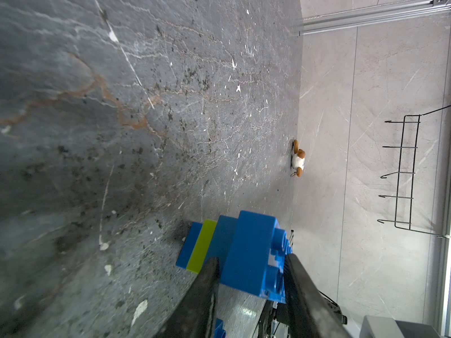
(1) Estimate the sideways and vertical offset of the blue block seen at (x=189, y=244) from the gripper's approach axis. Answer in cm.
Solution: left 4.7 centimeters, then down 2.8 centimeters
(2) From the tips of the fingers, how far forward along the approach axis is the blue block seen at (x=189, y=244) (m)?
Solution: approx. 0.038 meters
